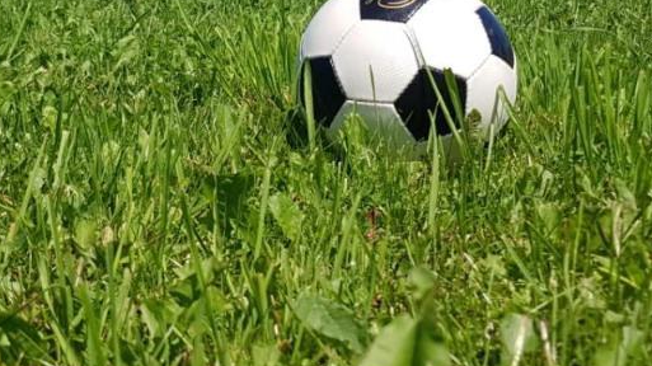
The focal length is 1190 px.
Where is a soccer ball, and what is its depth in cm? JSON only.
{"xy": [407, 61], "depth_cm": 119.6}
